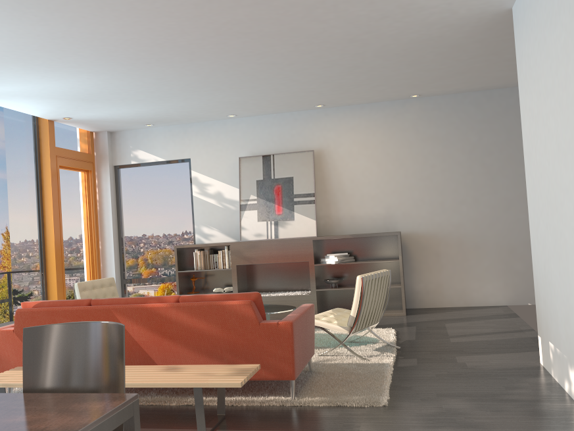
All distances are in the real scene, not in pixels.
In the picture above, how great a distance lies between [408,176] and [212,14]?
4799 mm

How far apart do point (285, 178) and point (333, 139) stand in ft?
3.18

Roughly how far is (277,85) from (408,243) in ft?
10.4

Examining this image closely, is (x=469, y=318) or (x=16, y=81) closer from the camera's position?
(x=16, y=81)

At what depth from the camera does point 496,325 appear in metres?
7.05

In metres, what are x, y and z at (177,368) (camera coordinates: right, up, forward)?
(-0.79, -1.11, 4.22)

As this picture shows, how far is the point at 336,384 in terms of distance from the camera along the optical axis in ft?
15.6

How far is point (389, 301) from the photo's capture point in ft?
28.6

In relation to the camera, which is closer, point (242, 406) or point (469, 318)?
point (242, 406)

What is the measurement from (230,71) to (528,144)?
332 cm

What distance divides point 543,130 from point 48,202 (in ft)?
22.3

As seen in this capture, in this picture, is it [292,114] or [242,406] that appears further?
[292,114]

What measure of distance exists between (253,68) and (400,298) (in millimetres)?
4122

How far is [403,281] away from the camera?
26.8ft

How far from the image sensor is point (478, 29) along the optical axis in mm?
5768

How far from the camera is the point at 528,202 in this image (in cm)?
515

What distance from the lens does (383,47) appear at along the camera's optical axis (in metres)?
6.13

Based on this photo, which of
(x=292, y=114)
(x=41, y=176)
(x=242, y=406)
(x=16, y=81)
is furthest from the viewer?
(x=292, y=114)

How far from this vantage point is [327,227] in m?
9.08

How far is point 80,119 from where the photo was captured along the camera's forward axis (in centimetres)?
865

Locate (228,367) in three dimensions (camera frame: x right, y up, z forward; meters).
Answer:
(-0.42, -1.08, 4.15)

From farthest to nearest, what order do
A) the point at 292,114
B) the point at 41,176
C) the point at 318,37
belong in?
the point at 292,114
the point at 41,176
the point at 318,37

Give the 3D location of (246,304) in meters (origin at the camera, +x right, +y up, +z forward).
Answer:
(-0.30, -0.66, 4.31)
